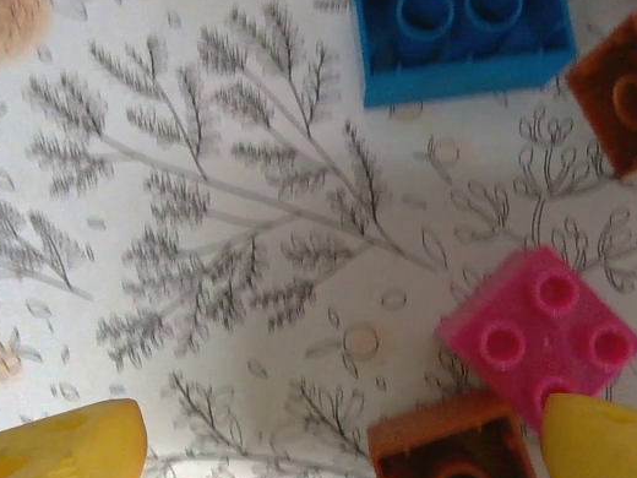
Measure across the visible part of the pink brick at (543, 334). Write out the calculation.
Actual span ≈ 3.1 cm
Opposite edges: (491, 386), (591, 288)
Span in pixels = √((591 - 491)² + (386 - 288)²) = 140 px
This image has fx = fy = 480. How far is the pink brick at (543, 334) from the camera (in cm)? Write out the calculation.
Depth = focal length × actual span / span in pixels = 480 × 3.1 / 140 = 10.6 cm
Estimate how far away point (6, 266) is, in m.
0.13
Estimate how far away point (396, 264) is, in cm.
12.6
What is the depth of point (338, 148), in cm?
12.9
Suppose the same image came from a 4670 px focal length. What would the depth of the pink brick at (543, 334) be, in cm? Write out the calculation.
Depth = focal length × actual span / span in pixels = 4670 × 3.1 / 140 = 103.4 cm
